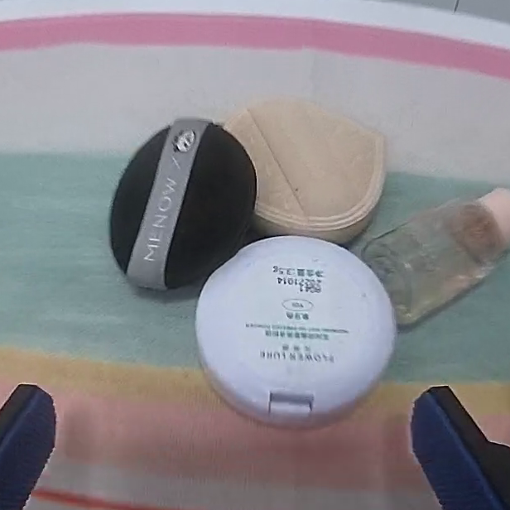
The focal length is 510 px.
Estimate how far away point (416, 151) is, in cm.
19.6
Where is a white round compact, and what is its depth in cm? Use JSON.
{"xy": [293, 322], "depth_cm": 13.6}
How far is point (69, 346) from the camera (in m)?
0.15
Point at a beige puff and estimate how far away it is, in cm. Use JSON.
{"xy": [316, 161], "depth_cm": 16.7}
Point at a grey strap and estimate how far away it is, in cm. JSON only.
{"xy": [183, 135], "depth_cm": 15.5}
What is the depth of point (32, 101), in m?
0.22
